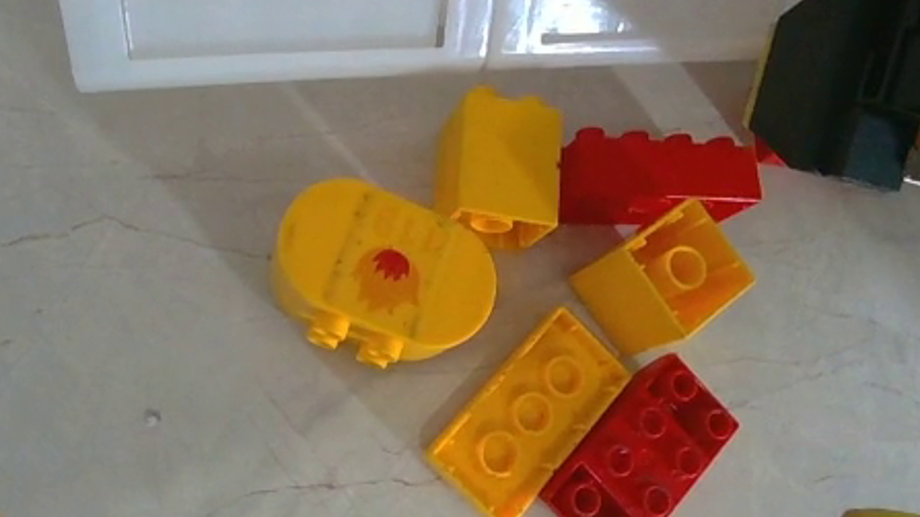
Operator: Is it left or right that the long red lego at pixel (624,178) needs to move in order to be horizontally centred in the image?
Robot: left
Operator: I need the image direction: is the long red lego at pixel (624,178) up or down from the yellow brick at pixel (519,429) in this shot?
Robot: up
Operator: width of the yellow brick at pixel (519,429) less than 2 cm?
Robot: No
